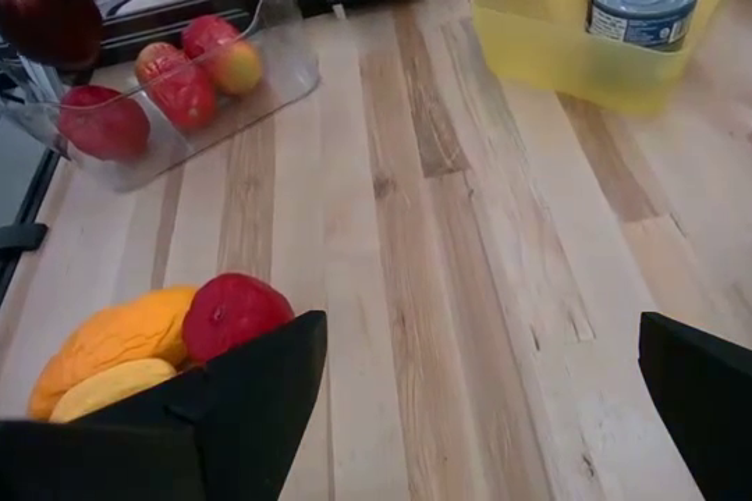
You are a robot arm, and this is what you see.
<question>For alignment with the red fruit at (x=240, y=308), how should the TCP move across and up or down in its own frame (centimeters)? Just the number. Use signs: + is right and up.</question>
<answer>(-13.4, -7.3)</answer>
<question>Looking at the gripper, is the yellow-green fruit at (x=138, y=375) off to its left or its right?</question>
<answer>left</answer>
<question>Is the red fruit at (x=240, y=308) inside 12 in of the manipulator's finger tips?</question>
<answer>Yep</answer>
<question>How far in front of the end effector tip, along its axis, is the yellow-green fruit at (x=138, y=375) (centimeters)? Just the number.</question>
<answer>13.1</answer>
